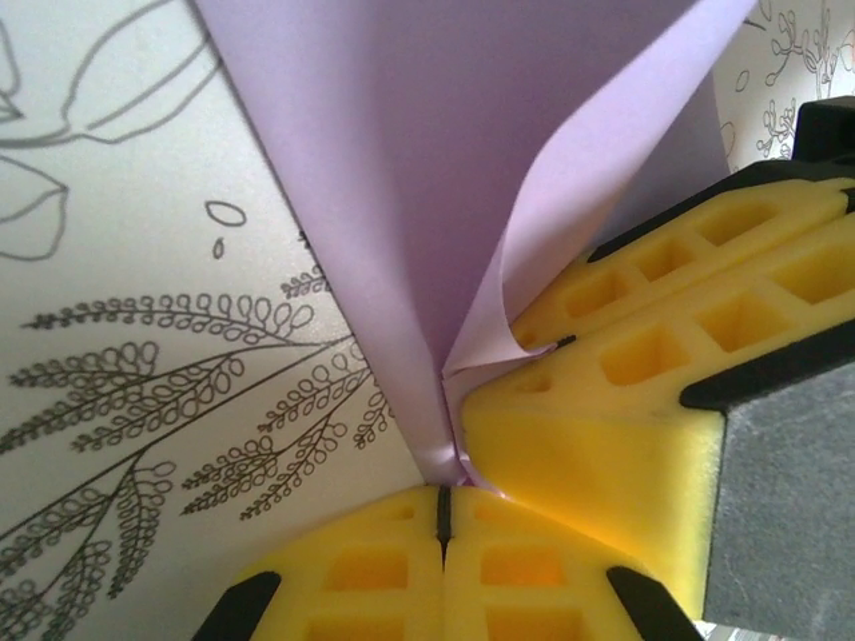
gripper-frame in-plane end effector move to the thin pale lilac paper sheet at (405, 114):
Left: 5 millimetres and up: 67 millimetres.
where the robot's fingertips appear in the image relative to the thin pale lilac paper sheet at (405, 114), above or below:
Below.
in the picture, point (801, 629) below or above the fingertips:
Below.
